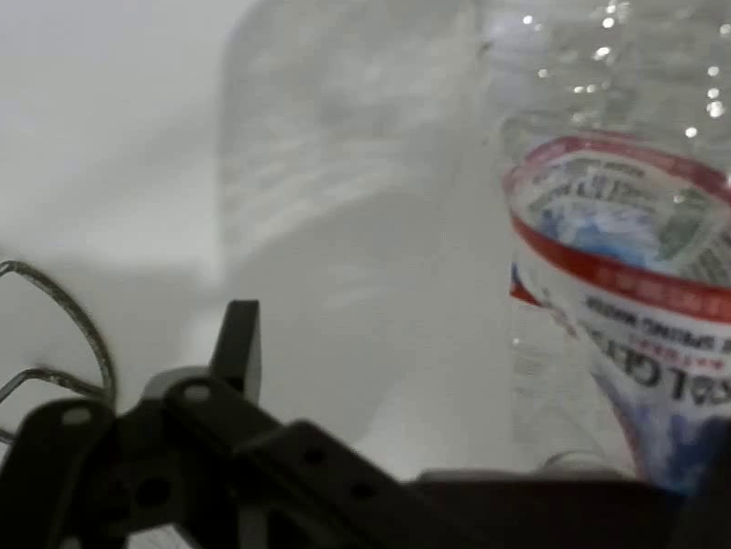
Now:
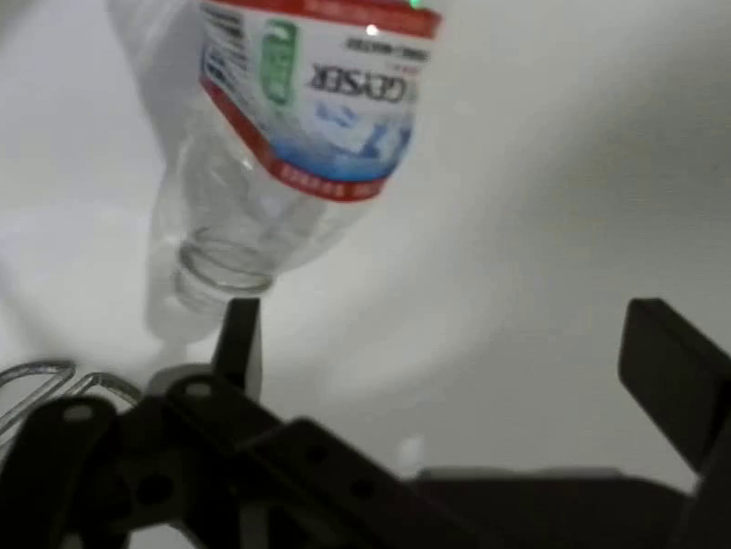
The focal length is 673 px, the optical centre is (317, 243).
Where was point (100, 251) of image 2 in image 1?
[17, 158]
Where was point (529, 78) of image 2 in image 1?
[358, 57]
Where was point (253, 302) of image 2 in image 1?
on the gripper
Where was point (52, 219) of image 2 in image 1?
out of view
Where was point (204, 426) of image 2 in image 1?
on the gripper
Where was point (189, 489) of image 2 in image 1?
on the gripper
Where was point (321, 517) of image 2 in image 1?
on the gripper
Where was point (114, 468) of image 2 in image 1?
on the gripper
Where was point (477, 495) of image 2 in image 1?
on the gripper
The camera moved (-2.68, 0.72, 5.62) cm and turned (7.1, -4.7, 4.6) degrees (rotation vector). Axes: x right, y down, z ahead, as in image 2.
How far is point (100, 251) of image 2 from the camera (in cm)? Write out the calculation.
In image 1: (17, 158)
Lens distortion: small
Without the rotation = (17, 158) rotated by (-7.1, 4.7, -4.6) degrees = (80, 264)
Parallax in x = 80 − 100 = -20 px
Pixels from centre = 80 − 317 = -237 px
Depth = (focal length × move right − pixels from centre × move ahead) ÷ parallax = (673 × (-2.68) − (-237) × 5.62) ÷ (-20) = (-1803.64 − (-1331.94)) ÷ (-20) = -471.7 ÷ (-20) = 23.6 cm
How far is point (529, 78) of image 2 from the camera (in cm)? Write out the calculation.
In image 1: (358, 57)
Lens distortion: small
Without the rotation = (358, 57) rotated by (-7.1, 4.7, -4.6) degrees = (400, 138)
Parallax in x = 400 − 529 = -129 px
Pixels from centre = 400 − 317 = 83 px
Depth = (focal length × move right − pixels from centre × move ahead) ÷ parallax = (673 × (-2.68) − 83 × 5.62) ÷ (-129) = (-1803.64 − 466.46) ÷ (-129) = -2270.1 ÷ (-129) = 17.6 cm
